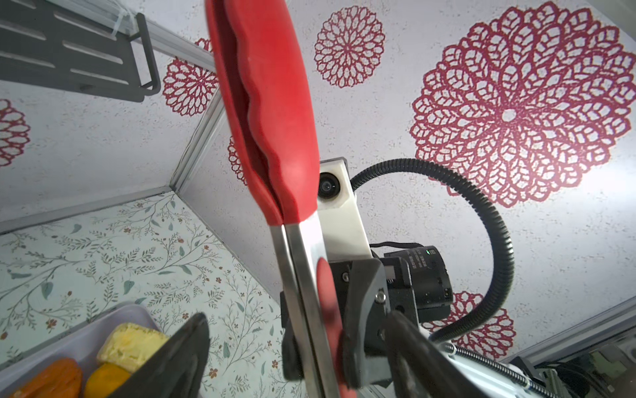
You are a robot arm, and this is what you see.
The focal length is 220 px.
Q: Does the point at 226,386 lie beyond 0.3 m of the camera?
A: yes
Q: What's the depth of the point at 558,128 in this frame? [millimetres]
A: 462 mm
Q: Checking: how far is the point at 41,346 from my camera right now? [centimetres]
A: 34.4 cm
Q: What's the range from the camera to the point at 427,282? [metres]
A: 0.209 m
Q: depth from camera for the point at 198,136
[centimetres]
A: 70.9 cm
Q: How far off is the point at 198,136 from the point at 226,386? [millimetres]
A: 627 mm
